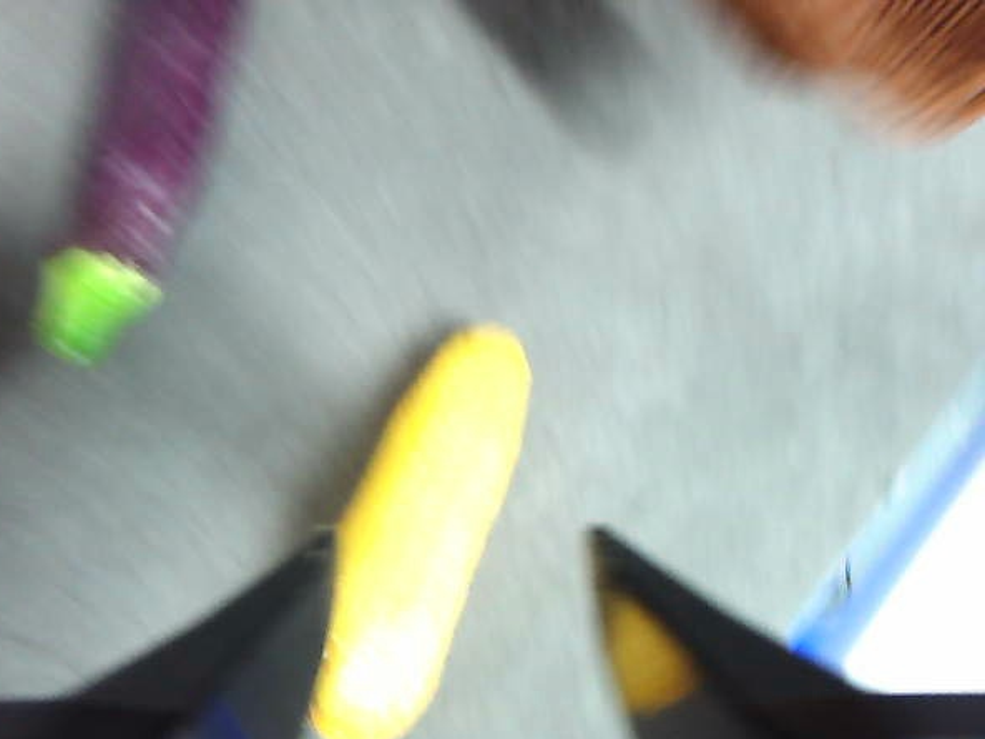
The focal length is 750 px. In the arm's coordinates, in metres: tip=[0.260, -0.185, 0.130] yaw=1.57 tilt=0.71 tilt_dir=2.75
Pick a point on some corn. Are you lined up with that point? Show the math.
Corn: pixel (422, 532)
Where the gripper would land if lowered vertically: (374, 578)
Offset right in the picture: about 0.014 m
Offset up in the picture: about 0.013 m
Picture right, in the arm's axes = (cos(yaw), sin(yaw)) = (cos(1.57), sin(1.57)) = (0.001, 1.000)
Picture up, in the arm's axes = (-sin(yaw), cos(yaw)) = (-1.000, 0.001)
Move = offset right * picture right + offset up * picture up = 0.014 * (0.001, 1.000) + 0.013 * (-1.000, 0.001) = (-0.013, 0.014) m
Goal = tip + move = (0.260, -0.185) + (-0.013, 0.014) = (0.247, -0.171) m
Distance to move = sqrt((-0.013)^2 + 0.014^2) = 0.019 m
Lined up (within 0.02 m)? 0.019 < 0.02, so yes
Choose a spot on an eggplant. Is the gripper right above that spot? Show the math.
Eggplant: pixel (156, 150)
Where the gripper would land if lowered vertically: (374, 578)
Offset right in the picture: about -0.068 m
Offset up in the picture: about 0.123 m
Picture right, in the arm's axes = (cos(yaw), sin(yaw)) = (cos(1.57), sin(1.57)) = (0.001, 1.000)
Picture up, in the arm's axes = (-sin(yaw), cos(yaw)) = (-1.000, 0.001)
Move = offset right * picture right + offset up * picture up = -0.068 * (0.001, 1.000) + 0.123 * (-1.000, 0.001) = (-0.123, -0.068) m
Goal = tip + move = (0.260, -0.185) + (-0.123, -0.068) = (0.137, -0.253) m
Distance to move = sqrt((-0.123)^2 + (-0.068)^2) = 0.141 m
Lined up (within 0.02 m)? 0.141 >= 0.02, so no
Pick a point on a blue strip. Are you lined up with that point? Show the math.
Blue strip: pixel (902, 500)
Where the gripper would land if lowered vertically: (374, 578)
Offset right in the picture: about 0.241 m
Offset up in the picture: about 0.039 m
Picture right, in the arm's axes = (cos(yaw), sin(yaw)) = (cos(1.57), sin(1.57)) = (0.001, 1.000)
Picture up, in the arm's axes = (-sin(yaw), cos(yaw)) = (-1.000, 0.001)
Move = offset right * picture right + offset up * picture up = 0.241 * (0.001, 1.000) + 0.039 * (-1.000, 0.001) = (-0.039, 0.241) m
Goal = tip + move = (0.260, -0.185) + (-0.039, 0.241) = (0.221, 0.056) m
Distance to move = sqrt((-0.039)^2 + 0.241^2) = 0.244 m
Lined up (within 0.02 m)? 0.244 >= 0.02, so no
